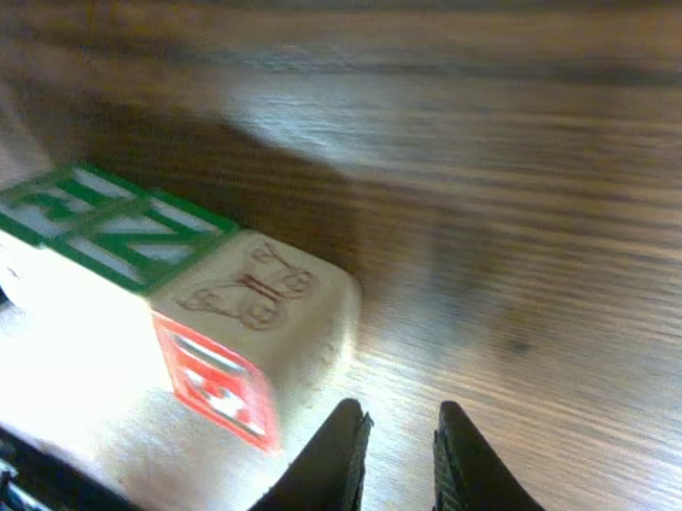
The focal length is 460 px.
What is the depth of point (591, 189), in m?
0.069
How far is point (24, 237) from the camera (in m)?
0.099
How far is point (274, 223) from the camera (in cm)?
10.5
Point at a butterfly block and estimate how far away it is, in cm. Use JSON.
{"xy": [256, 311], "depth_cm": 9.0}
